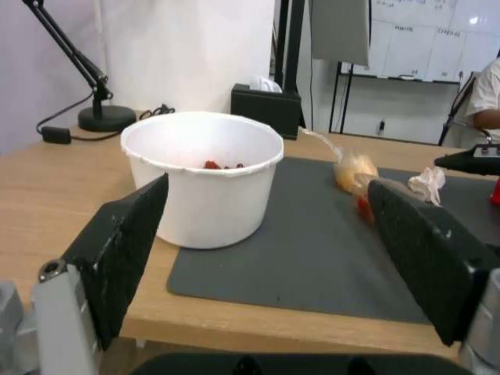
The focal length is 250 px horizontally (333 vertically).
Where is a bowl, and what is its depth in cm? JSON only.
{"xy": [208, 172], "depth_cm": 28.1}
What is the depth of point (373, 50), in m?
2.767
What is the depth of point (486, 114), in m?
1.790
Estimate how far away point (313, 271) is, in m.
0.321
